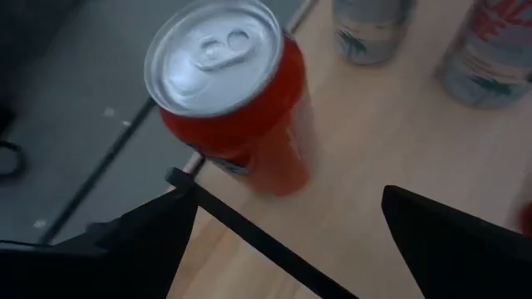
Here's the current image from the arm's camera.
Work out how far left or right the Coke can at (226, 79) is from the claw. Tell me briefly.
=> Probably 25 mm left.
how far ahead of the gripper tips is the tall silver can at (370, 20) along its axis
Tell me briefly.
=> Something like 91 mm.
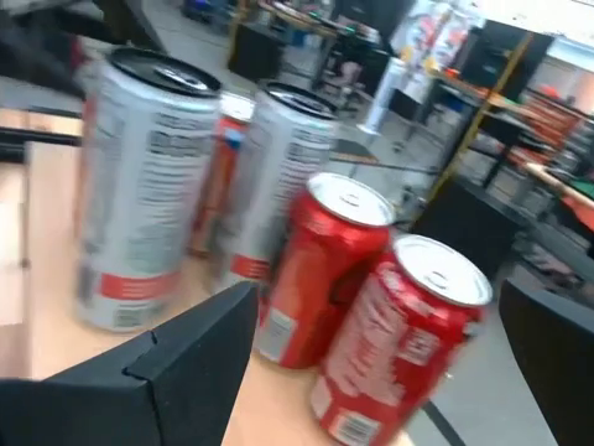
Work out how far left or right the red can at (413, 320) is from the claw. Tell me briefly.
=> Probably 21 mm right.
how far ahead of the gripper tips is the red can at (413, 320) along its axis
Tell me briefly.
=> Something like 62 mm.
